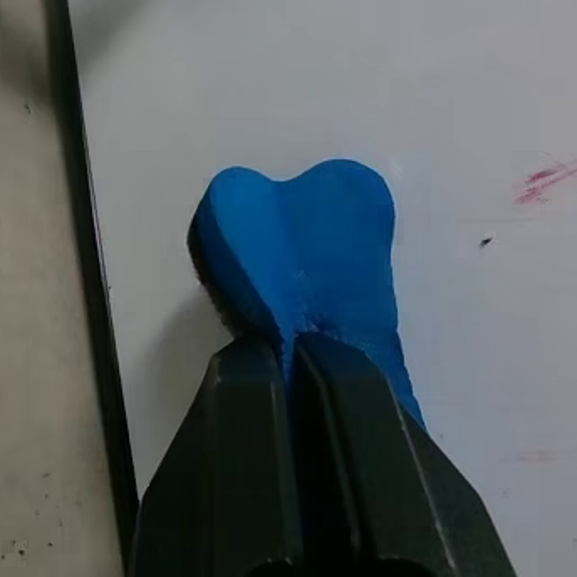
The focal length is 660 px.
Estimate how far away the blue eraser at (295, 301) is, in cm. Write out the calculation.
Real span ≈ 2.7 cm
Edges: (227, 311), (393, 288)
Span in the image = √((393 - 227)² + (311 - 288)²) = 168 px
Distance from the camera = focal length × real span / span in the image = 660 × 2.7 / 168 = 10.6 cm
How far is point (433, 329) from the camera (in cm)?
11.3
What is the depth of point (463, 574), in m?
0.059
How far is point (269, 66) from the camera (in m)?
0.139
